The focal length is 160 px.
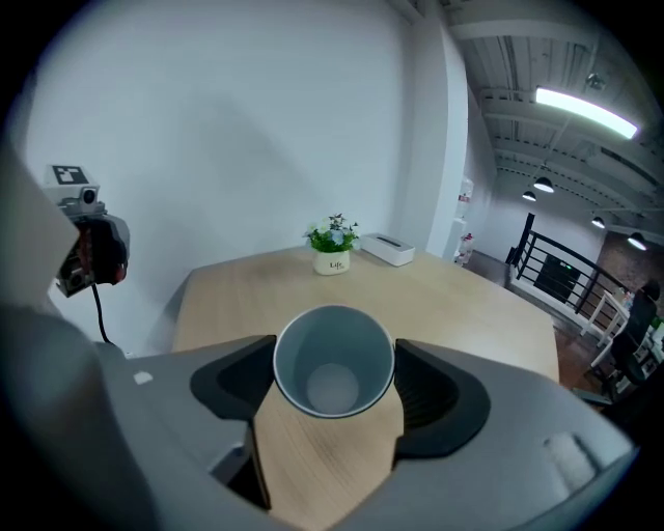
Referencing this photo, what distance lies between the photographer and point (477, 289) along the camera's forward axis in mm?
449

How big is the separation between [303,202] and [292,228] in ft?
0.414

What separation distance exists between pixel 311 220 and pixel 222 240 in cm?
39.4

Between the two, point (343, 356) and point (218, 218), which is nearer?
point (343, 356)

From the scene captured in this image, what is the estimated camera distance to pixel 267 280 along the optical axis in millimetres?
462

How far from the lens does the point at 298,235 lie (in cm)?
71.2

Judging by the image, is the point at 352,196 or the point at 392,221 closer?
the point at 352,196

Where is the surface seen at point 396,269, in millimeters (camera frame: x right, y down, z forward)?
(239, 20, 562)

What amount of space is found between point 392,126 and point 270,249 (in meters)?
0.988

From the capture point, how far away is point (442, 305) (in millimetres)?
384

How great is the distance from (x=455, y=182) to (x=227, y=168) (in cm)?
144.6

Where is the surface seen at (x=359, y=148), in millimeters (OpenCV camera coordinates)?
(134, -584, 684)

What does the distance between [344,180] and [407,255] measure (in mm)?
469

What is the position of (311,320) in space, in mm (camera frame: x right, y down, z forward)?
(-14, 37, 98)

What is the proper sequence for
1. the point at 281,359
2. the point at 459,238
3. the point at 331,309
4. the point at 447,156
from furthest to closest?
the point at 459,238 → the point at 447,156 → the point at 331,309 → the point at 281,359

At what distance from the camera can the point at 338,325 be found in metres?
0.103

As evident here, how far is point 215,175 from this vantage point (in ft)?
1.398

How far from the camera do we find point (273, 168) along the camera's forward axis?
20.83 inches

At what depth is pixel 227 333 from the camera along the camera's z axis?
0.912 feet

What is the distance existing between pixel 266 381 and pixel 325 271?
430 mm

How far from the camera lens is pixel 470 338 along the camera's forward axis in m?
0.276

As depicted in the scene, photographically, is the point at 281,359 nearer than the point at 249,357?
No

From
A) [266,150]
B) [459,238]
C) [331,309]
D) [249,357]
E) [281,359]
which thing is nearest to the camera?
[249,357]
